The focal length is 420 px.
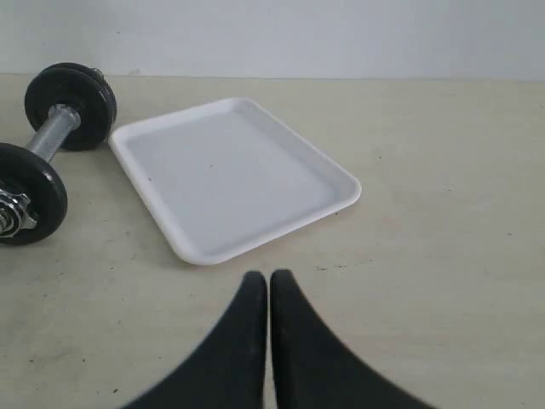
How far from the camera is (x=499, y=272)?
1.128ft

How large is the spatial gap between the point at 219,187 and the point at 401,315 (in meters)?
0.214

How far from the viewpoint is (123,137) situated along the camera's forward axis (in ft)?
1.653

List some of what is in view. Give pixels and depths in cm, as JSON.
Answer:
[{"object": "tray", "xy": [229, 175], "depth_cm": 44.7}, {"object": "bar", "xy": [54, 132], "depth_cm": 42.2}]

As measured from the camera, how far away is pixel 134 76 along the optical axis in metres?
0.662

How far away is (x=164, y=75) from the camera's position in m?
0.663

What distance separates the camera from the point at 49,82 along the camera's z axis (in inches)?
17.80

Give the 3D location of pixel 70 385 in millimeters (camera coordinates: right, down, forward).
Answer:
(-126, 125, 266)

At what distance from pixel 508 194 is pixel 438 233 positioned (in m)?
0.105

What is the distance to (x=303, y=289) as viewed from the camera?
0.327m

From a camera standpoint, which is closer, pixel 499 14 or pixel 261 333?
pixel 261 333

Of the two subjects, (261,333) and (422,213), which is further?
(422,213)

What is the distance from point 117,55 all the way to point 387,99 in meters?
0.411

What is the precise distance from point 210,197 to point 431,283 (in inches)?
8.44

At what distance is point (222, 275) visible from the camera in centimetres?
33.7

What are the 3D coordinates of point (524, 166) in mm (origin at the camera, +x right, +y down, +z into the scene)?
(277, -22, 465)

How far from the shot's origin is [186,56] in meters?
0.644

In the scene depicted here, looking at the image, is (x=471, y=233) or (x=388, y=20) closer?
(x=471, y=233)
